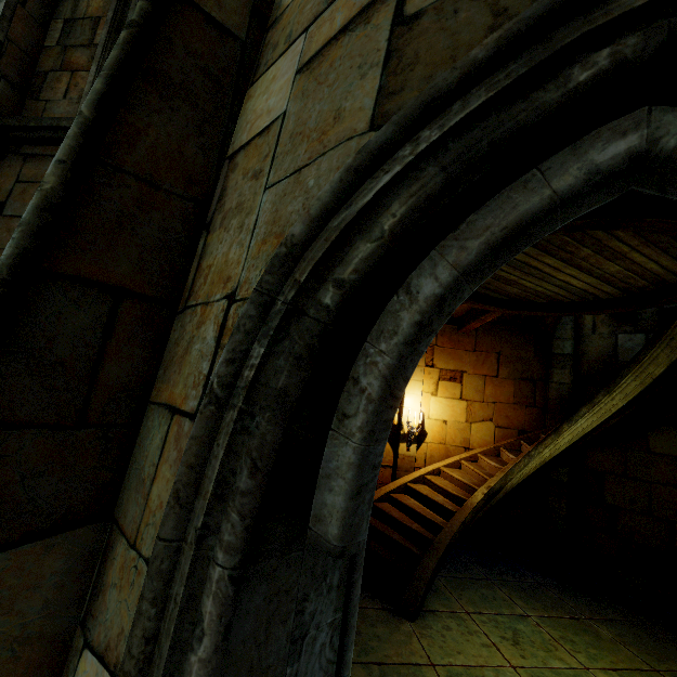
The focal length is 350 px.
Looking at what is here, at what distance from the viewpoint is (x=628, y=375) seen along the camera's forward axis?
5.56 m

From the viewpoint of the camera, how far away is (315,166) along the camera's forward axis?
1.13 metres

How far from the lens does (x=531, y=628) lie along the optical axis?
5467 millimetres

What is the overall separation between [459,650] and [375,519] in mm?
2883

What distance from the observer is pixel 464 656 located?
4627mm

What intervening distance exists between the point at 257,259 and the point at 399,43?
0.79 meters

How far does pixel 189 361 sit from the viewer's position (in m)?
1.38

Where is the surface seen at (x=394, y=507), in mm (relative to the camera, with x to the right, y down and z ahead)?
(1247, 3739, 7696)

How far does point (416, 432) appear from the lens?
28.5 feet

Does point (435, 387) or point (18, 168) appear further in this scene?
point (435, 387)

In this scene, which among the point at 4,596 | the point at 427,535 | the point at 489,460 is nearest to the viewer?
the point at 4,596

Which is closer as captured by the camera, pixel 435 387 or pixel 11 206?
pixel 11 206

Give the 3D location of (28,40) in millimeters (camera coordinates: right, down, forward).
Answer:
(-4071, -3914, 4543)

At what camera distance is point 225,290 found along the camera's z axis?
1337mm

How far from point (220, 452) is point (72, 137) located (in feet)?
4.58

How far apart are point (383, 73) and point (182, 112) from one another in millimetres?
1180

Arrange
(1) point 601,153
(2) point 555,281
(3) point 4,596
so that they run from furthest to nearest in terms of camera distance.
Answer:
(2) point 555,281, (3) point 4,596, (1) point 601,153

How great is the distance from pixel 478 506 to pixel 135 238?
662 centimetres

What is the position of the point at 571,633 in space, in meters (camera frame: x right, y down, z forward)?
(3.68, 4.66, 5.50)

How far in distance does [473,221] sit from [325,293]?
1.47 feet

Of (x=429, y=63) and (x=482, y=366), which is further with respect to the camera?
(x=482, y=366)

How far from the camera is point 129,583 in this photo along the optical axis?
118 cm

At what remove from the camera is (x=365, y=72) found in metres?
1.09
